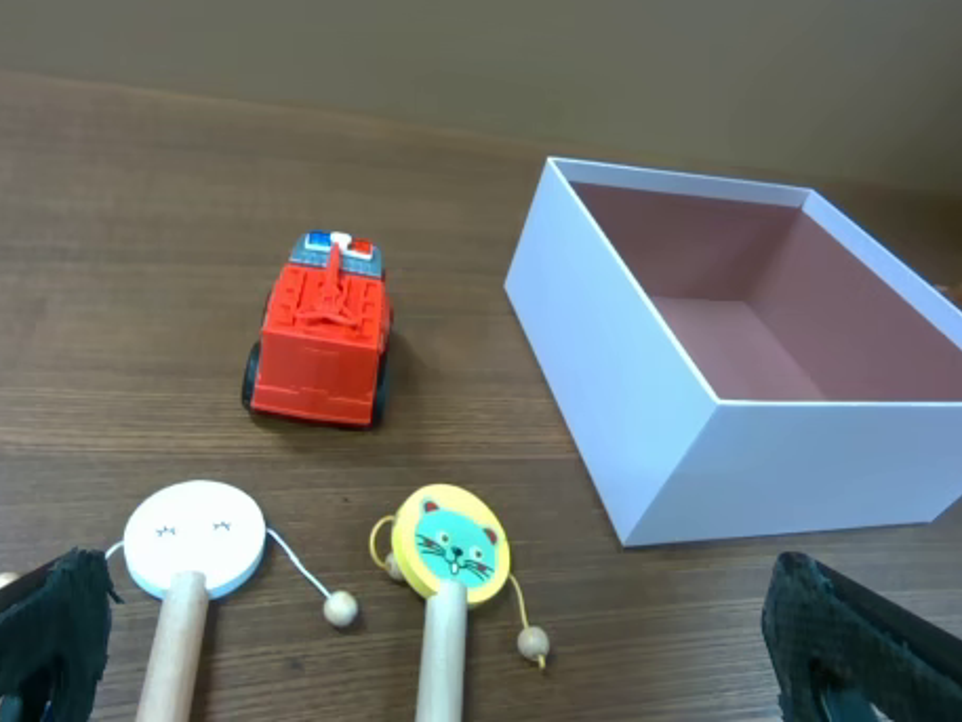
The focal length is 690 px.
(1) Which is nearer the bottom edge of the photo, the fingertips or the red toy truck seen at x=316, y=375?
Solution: The fingertips
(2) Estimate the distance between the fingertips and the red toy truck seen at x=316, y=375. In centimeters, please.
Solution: About 19.3 cm
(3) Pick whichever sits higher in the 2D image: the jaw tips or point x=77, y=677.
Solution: The jaw tips
